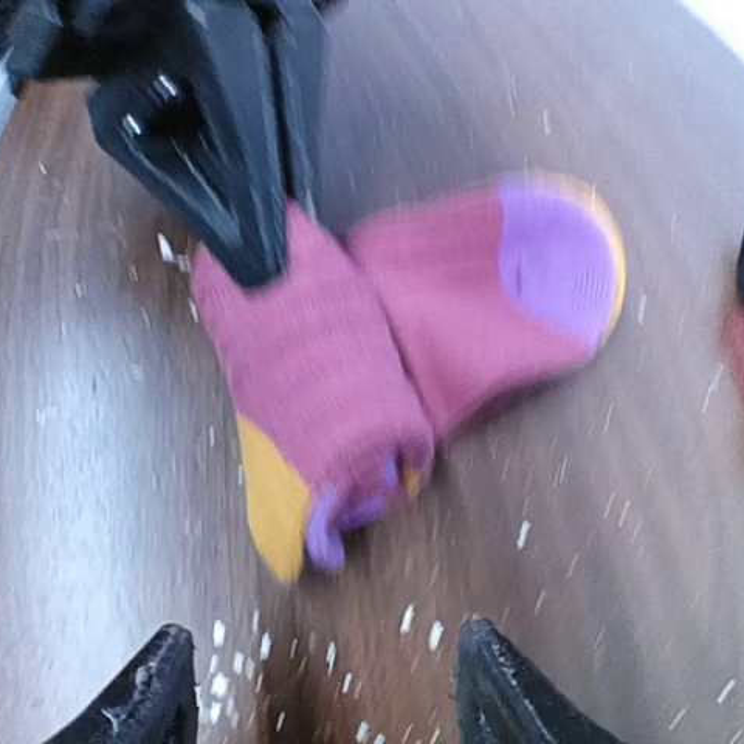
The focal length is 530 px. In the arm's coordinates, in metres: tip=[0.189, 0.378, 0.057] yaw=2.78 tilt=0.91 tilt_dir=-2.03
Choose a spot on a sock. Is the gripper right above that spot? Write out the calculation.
Sock: pixel (499, 279)
Spot straight below the gripper: (308, 646)
Gap right in the picture ≈ 0.065 m
Gap up in the picture ≈ 0.111 m
Picture right, in the arm's axes = (cos(yaw), sin(yaw)) = (cos(2.78), sin(2.78)) = (-0.935, 0.354)
Picture up, in the arm's axes = (-sin(yaw), cos(yaw)) = (-0.354, -0.935)
Move = gap right * picture right + gap up * picture up = 0.065 * (-0.935, 0.354) + 0.111 * (-0.354, -0.935) = (-0.100, -0.081) m
Goal = tip + move = (0.189, 0.378) + (-0.100, -0.081) = (0.089, 0.297) m
Length of the move = sqrt((-0.100)^2 + (-0.081)^2) = 0.129 m
Lined up (within 0.02 m)? 0.129 >= 0.02, so no
